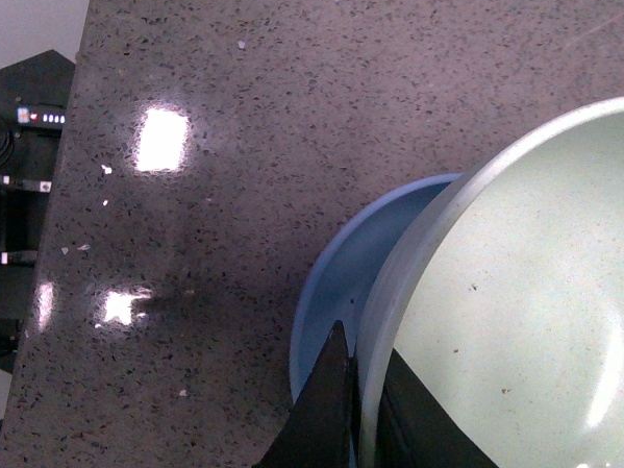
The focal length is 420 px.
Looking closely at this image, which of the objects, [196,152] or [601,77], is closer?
[196,152]

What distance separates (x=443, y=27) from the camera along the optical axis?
0.22 meters

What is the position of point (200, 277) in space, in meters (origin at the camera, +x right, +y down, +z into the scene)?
(-0.050, 0.020, 0.186)

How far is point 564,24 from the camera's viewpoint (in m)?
0.23

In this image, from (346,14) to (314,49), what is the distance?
0.083 feet

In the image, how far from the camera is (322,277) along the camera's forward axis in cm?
14.6

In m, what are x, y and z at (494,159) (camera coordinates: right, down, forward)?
(0.034, -0.014, 0.078)

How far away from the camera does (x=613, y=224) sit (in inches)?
5.31

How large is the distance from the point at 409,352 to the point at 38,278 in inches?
6.05

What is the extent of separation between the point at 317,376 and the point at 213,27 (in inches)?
6.76

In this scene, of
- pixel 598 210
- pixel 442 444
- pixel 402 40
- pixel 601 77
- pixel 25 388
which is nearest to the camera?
pixel 442 444

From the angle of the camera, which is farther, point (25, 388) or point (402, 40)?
point (402, 40)

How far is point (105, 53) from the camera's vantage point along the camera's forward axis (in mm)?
180

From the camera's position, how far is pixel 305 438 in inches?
2.48

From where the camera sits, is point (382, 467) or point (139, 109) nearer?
point (382, 467)

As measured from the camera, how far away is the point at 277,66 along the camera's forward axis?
0.20 metres

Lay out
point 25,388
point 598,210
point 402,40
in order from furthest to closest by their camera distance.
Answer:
point 402,40
point 25,388
point 598,210

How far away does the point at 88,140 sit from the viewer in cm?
17.8

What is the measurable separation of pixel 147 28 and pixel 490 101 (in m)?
0.17

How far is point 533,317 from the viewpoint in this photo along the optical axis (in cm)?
14.0

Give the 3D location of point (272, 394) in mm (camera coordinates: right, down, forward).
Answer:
(-18, 75, 192)

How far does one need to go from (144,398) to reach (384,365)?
0.14m

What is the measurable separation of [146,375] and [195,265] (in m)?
0.05
